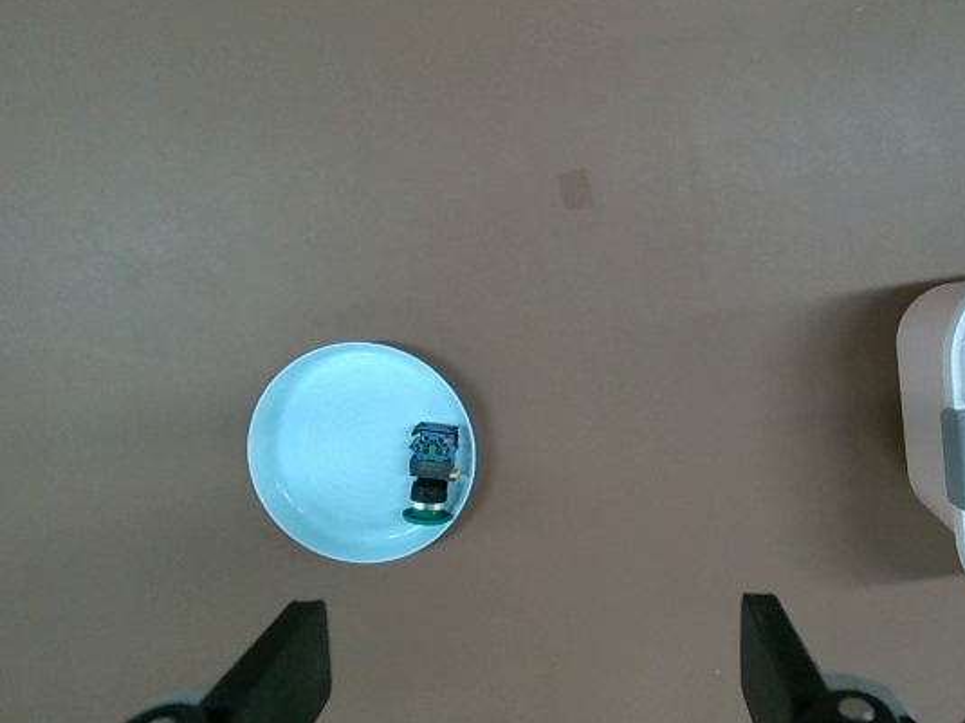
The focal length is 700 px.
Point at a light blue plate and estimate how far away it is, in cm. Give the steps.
Location: (334, 419)
Edge pixels: (361, 343), (361, 561)
Apparent size = 561 − 343 = 218 px
Real size ≈ 18.2 cm
Distance = focal length × real size / apparent size = 700 × 18.2 / 218 = 58.4 cm
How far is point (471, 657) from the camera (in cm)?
60.5
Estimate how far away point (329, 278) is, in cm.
56.6
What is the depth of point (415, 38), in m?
0.543
